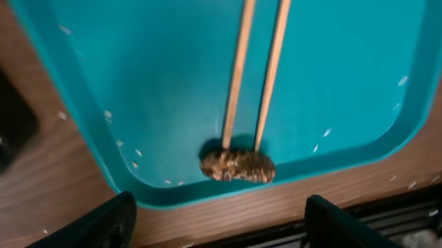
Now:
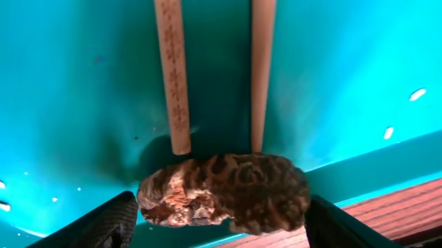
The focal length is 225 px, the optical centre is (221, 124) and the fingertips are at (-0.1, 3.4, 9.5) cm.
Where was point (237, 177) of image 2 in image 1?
[250, 159]
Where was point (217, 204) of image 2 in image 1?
[239, 169]
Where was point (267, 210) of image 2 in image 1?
[260, 172]
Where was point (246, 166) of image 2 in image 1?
[252, 156]
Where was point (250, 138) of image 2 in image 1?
[254, 145]
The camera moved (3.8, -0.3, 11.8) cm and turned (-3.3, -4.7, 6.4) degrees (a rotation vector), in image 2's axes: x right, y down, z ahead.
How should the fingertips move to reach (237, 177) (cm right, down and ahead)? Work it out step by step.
Same point in image 1: (250, 159)
Lens distortion: small
Corrected for the turn = (250, 159) rotated by (3.3, 4.7, -6.4) degrees = (272, 142)
Parallax in x = 272 - 237 = 35 px
Pixels from centre = 272 - 221 = 51 px
Depth = (focal length * move right - pixels from centre * move ahead) / parallax = (225 * 3.8 - 51 * 11.8) / 35 = (855 - 601.8) / 35 = 253.2 / 35 = 7.2 cm
Right of the camera = (x - centre x) * depth / focal length = (237 - 221) * 7.2 / 225 = 0.5 cm
Down from the camera = (y - centre y) * depth / focal length = (177 - 124) * 7.2 / 225 = 1.7 cm
From the fingertips = (right, down, depth) - fingertips = (0.5, 1.7, 7.2) - (-0.1, 3.4, 9.5) = (0.6, -1.7, -2.3) cm
Between the fingers? no
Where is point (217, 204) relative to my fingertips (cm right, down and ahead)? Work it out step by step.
Same point in image 1: (239, 169)
Lens distortion: small
Corrected for the turn = (239, 169) rotated by (3.3, 4.7, -6.4) degrees = (262, 153)
Parallax in y = 153 - 204 = -51 px
Pixels from centre = 153 - 124 = 29 px
Depth = (focal length * move down - pixels from centre * move ahead) / parallax = (225 * (-0.3) - 29 * 11.8) / (-51) = (-67.5 - 342.2) / (-51) = -409.7 / (-51) = 8.0 cm
Right of the camera = (x - centre x) * depth / focal length = (217 - 221) * 8.0 / 225 = -0.1 cm
Down from the camera = (y - centre y) * depth / focal length = (204 - 124) * 8.0 / 225 = 2.8 cm
From the fingertips = (right, down, depth) - fingertips = (-0.1, 2.8, 8.0) - (-0.1, 3.4, 9.5) = (0.0, -0.6, -1.5) cm
Between the fingers? maybe
